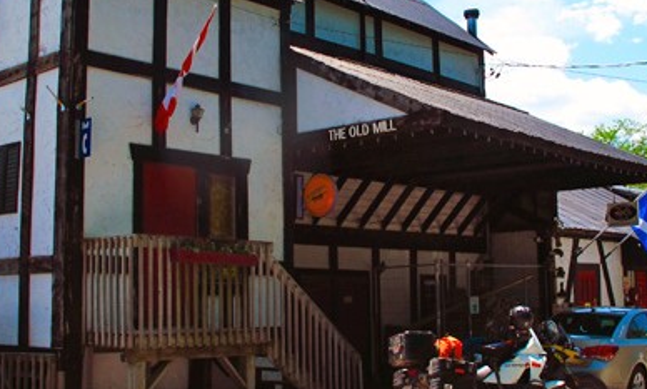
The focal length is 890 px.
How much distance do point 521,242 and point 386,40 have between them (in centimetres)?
549

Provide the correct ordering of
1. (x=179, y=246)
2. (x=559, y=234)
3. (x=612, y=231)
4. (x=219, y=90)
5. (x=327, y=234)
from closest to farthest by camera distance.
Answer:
1. (x=179, y=246)
2. (x=219, y=90)
3. (x=327, y=234)
4. (x=559, y=234)
5. (x=612, y=231)

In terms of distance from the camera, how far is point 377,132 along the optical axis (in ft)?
40.9

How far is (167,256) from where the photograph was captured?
10521 mm

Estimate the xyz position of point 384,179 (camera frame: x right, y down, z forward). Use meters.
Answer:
(1.16, -0.29, 16.94)

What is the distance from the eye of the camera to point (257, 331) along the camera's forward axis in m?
11.5

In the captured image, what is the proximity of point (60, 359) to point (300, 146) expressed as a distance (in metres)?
4.99

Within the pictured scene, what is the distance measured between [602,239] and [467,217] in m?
5.86

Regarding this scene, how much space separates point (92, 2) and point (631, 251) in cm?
1812

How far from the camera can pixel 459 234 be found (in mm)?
19642

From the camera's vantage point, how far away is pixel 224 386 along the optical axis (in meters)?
12.6

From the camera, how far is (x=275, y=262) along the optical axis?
39.2ft

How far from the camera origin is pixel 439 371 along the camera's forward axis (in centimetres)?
952

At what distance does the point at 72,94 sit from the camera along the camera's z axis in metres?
11.0

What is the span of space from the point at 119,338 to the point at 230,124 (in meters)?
3.88

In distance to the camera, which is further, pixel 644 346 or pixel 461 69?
pixel 461 69

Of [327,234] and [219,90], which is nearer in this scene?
[219,90]

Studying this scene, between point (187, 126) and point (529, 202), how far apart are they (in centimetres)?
991

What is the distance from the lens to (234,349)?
11317mm

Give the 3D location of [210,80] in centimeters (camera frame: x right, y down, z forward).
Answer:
(-162, -163, 1269)

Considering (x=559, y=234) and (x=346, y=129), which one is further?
(x=559, y=234)

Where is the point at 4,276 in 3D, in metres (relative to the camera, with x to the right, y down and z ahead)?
(-4.19, 1.07, 11.66)

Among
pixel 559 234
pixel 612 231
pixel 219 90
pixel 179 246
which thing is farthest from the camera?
pixel 612 231
